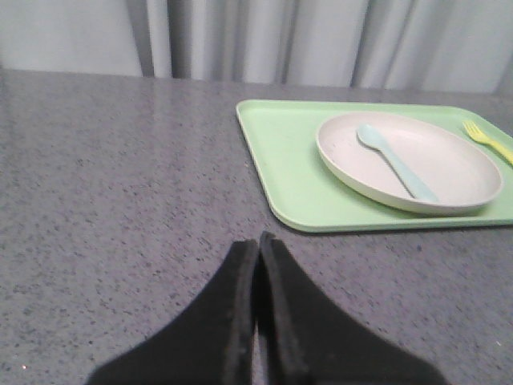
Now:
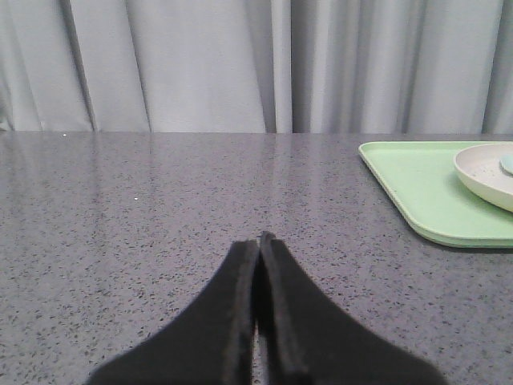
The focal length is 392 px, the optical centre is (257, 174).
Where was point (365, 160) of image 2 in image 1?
[241, 124]
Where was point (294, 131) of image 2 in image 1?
[174, 75]
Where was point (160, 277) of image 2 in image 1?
[14, 290]
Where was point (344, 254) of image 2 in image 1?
[209, 245]
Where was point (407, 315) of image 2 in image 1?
hidden
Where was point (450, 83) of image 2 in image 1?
[327, 36]
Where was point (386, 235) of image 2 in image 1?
[250, 219]
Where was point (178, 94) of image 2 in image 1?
[31, 24]
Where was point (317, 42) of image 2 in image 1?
out of view
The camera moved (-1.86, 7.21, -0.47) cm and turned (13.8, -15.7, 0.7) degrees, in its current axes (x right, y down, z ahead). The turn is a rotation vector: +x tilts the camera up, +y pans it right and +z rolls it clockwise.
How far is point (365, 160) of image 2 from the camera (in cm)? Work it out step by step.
In image 1: (241, 124)
Lens distortion: small
Corrected for the turn = (241, 124) rotated by (-13.8, 15.7, -0.7) degrees = (351, 219)
Shift in y = 219 - 160 = 59 px
Pixels from centre = 219 - 174 = 45 px
Depth = (focal length · move down - pixels from centre · move ahead) / shift = (392 · 7.21 - 45 · (-0.47)) / 59 = (2826.32 - (-21.15)) / 59 = 2847.47 / 59 = 48.3 cm
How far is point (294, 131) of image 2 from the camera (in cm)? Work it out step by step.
In image 1: (174, 75)
Lens distortion: small
Corrected for the turn = (174, 75) rotated by (-13.8, 15.7, -0.7) degrees = (283, 173)
Shift in y = 173 - 131 = 42 px
Pixels from centre = 173 - 174 = -1 px
Depth = (focal length · move down - pixels from centre · move ahead) / shift = (392 · 7.21 - (-1) · (-0.47)) / 42 = (2826.32 - 0.47) / 42 = 2825.85 / 42 = 67.3 cm
